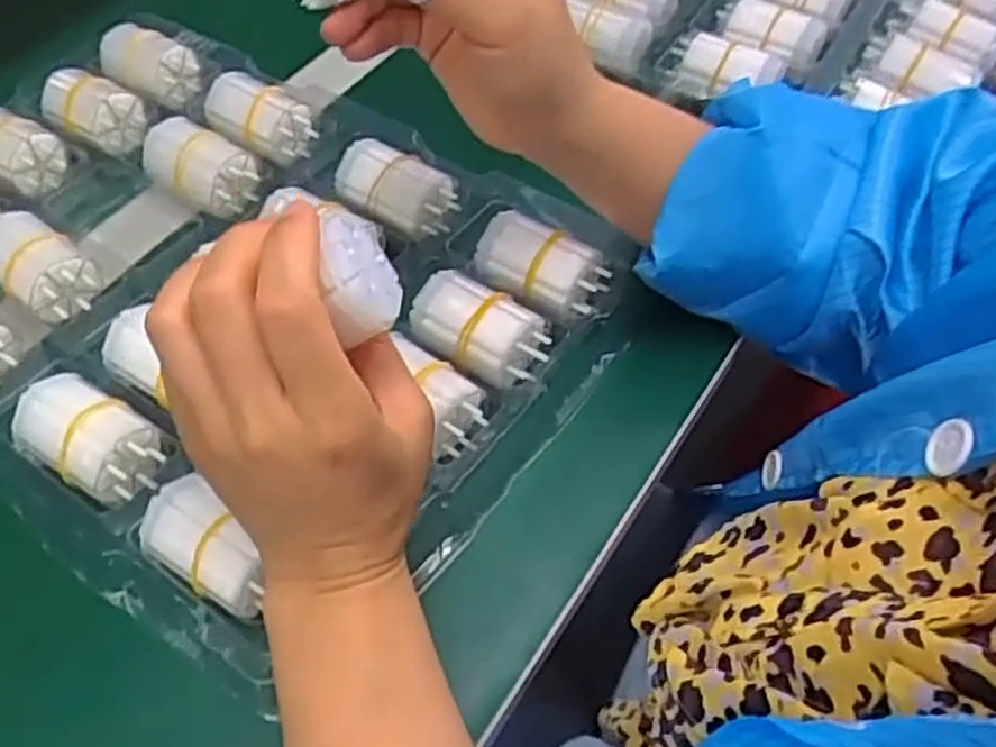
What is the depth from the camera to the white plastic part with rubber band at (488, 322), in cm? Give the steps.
Opposite edges: (422, 287), (546, 363)
True span parallel to the image plane ≈ 6.9 cm
Span in pixels = √((546 - 422)² + (363 - 287)²) = 145 px
Focal length ≈ 880 px
Depth = focal length · true span / span in pixels = 880 · 6.9 / 145 = 41.9 cm
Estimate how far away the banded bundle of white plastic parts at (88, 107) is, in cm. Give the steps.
Opposite edges: (43, 85), (146, 134)
True span parallel to the image plane ≈ 6.9 cm
Span in pixels = √((146 - 43)² + (134 - 85)²) = 114 px
Depth = focal length · true span / span in pixels = 880 · 6.9 / 114 = 53.3 cm
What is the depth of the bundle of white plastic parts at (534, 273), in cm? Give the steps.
Opposite edges: (485, 227), (606, 292)
True span parallel to the image plane ≈ 6.8 cm
Span in pixels = √((606 - 485)² + (292 - 227)²) = 137 px
Depth = focal length · true span / span in pixels = 880 · 6.8 / 137 = 43.7 cm
